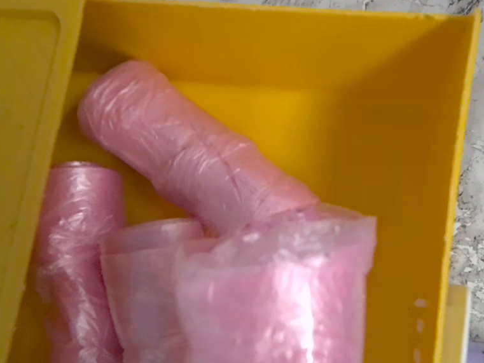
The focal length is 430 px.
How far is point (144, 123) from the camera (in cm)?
16.8
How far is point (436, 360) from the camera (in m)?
0.128
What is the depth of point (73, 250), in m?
0.159
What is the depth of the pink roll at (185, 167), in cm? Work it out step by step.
Actual size: about 3.7 cm
Edges: (163, 197), (220, 123)
Size in pixels = sqrt((220 - 163)^2 + (197 - 123)^2) = 93 px
Distance = focal length * actual size / size in pixels = 430 * 3.7 / 93 = 17.1 cm
